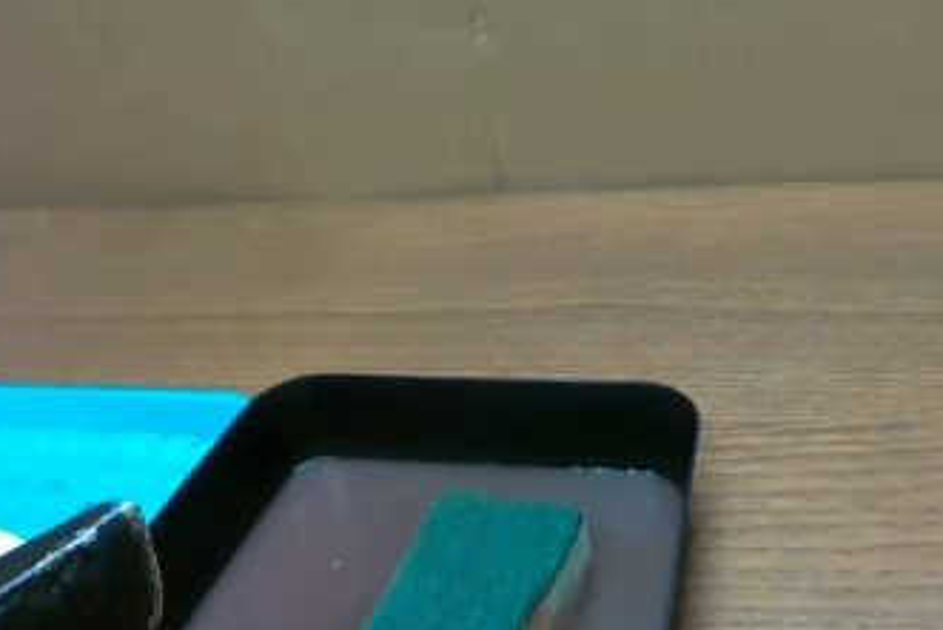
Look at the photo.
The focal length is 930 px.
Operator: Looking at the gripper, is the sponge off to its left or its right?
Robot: My answer: left.
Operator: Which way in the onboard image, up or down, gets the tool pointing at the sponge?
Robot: Down in the wrist-cam view.
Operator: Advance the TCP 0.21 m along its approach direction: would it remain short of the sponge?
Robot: No
